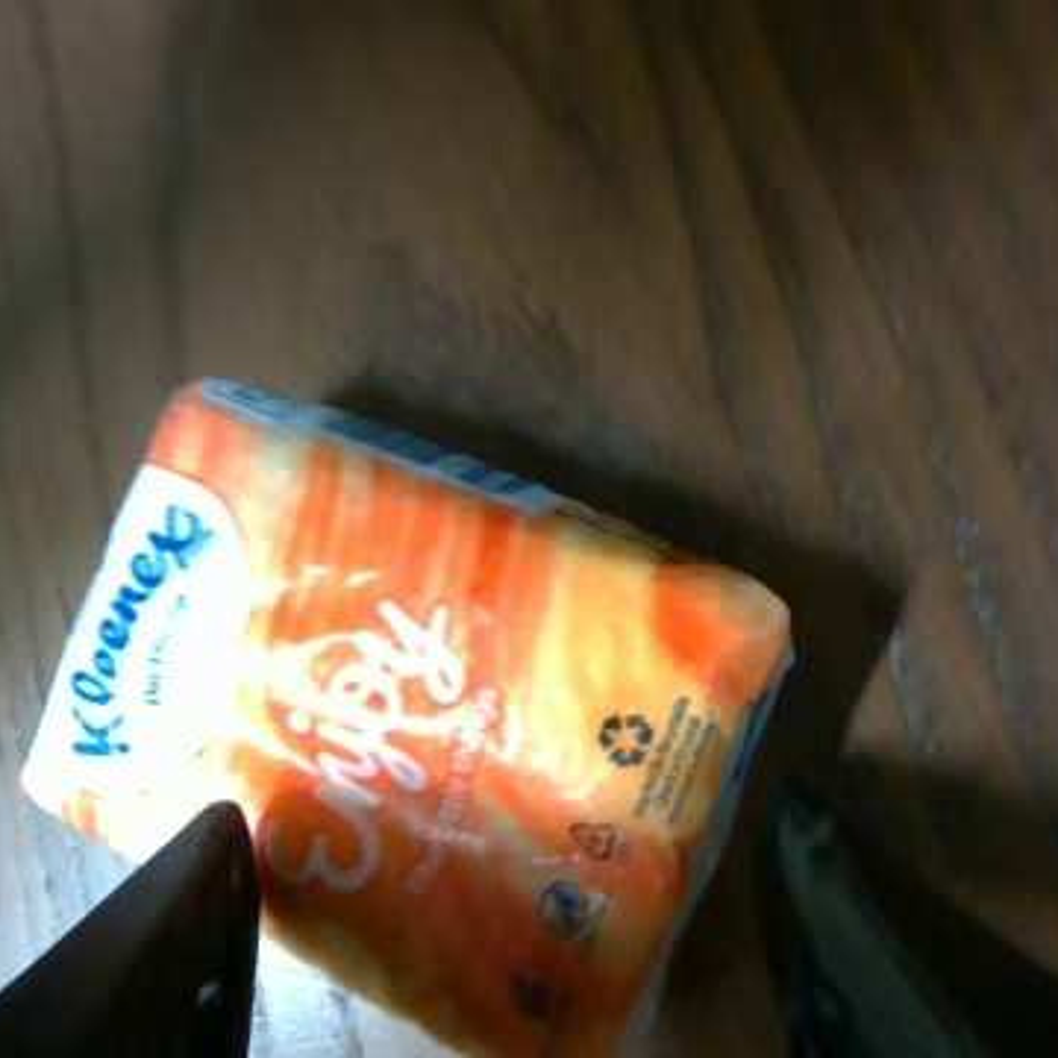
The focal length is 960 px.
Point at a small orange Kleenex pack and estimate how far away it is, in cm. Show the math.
Pixel: (398, 656)
Opposite edges: (91, 592), (713, 858)
Size in the image = √((713 - 91)² + (858 - 592)²) = 676 px
True size ≈ 7.3 cm
Depth = focal length · true size / size in the image = 960 · 7.3 / 676 = 10.4 cm
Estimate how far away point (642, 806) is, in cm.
8.7
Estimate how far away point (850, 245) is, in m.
0.109
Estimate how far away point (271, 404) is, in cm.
11.3
